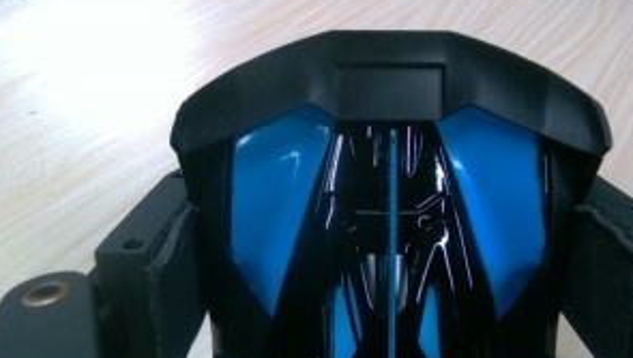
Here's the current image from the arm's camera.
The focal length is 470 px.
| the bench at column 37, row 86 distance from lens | 29.9 centimetres. |
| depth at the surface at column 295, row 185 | 7.3 centimetres. |
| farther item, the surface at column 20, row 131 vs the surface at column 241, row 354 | The surface at column 20, row 131. |
